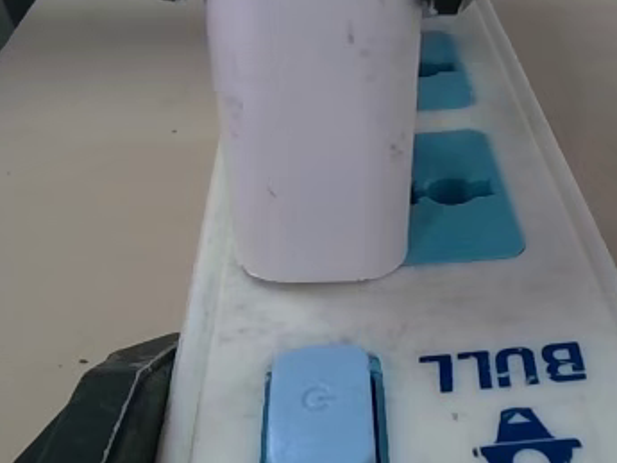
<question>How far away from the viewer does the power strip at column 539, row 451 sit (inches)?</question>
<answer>2.7in</answer>
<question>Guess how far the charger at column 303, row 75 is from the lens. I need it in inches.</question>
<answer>3.1in</answer>
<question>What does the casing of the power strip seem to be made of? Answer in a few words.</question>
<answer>Hard plastic</answer>
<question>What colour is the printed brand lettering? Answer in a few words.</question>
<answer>Dark blue</answer>
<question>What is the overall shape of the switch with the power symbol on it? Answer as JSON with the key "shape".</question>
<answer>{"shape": "rounded rectangle"}</answer>
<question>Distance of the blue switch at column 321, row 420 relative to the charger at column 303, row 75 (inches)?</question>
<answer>1.5in</answer>
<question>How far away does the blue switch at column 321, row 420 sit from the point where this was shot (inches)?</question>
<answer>2.8in</answer>
